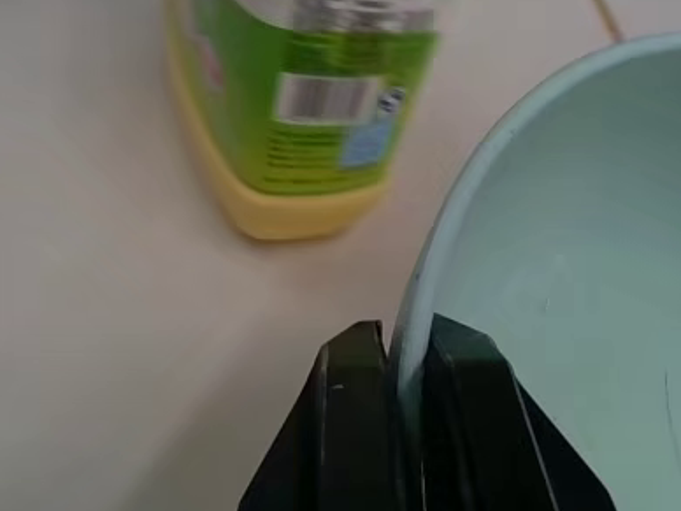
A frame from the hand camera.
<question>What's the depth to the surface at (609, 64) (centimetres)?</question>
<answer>9.8 centimetres</answer>
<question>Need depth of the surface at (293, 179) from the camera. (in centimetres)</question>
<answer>21.8 centimetres</answer>
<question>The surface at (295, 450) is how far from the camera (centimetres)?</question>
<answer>7.0 centimetres</answer>
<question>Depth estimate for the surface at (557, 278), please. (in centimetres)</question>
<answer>13.1 centimetres</answer>
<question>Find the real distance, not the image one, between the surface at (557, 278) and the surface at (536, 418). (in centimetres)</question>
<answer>6.4 centimetres</answer>
